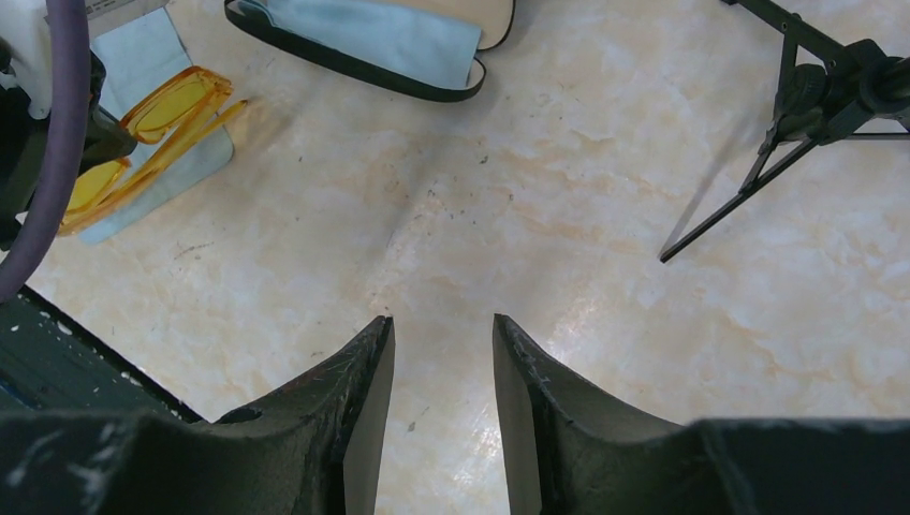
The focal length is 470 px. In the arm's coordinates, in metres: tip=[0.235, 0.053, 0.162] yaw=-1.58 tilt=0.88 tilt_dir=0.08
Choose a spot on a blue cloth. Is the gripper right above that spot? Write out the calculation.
Blue cloth: at (409, 40)
Where the gripper would land: (470, 294)
Error right in the picture ≈ -0.036 m
Error up in the picture ≈ 0.155 m
Picture right, in the arm's axes = (cos(yaw), sin(yaw)) = (cos(-1.58), sin(-1.58)) = (-0.009, -1.000)
Picture up, in the arm's axes = (-sin(yaw), cos(yaw)) = (1.000, -0.009)
Move = error right × picture right + error up × picture up = -0.036 × (-0.009, -1.000) + 0.155 × (1.000, -0.009) = (0.155, 0.035) m
New position = tip + move = (0.235, 0.053) + (0.155, 0.035) = (0.390, 0.088) m
Length of the move = √(0.155² + 0.035²) = 0.159 m
Lined up (within 0.02 m)? 0.159 ≥ 0.02, so no
